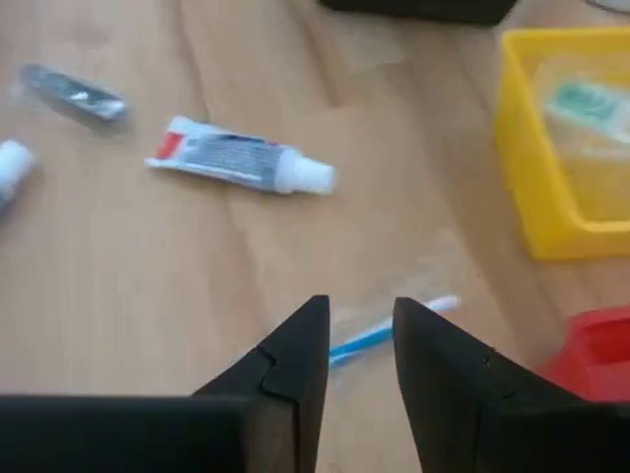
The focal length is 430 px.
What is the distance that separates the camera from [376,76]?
0.883ft

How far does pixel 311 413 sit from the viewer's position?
0.072m

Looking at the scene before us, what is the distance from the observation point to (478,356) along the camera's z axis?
0.234 feet

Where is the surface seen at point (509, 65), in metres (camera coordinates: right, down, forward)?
(0.096, -0.084, 0.205)

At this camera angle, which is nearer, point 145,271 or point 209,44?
point 145,271

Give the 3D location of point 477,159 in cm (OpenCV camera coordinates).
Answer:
(9.3, -4.4, 24.1)

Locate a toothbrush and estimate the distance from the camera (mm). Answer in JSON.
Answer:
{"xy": [373, 334], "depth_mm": 188}

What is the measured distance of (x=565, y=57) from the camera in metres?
0.212

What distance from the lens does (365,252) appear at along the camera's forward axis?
21.5 cm

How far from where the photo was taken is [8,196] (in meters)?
0.221

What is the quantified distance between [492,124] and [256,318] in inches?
7.07

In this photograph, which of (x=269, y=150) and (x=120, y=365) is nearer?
(x=120, y=365)

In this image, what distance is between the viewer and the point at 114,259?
0.700 ft

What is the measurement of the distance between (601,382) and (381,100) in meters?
0.188

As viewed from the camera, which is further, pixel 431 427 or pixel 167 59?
pixel 167 59

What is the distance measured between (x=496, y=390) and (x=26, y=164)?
0.828 feet

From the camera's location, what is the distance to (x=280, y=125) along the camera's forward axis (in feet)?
0.825

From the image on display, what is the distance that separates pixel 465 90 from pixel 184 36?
7.37 inches
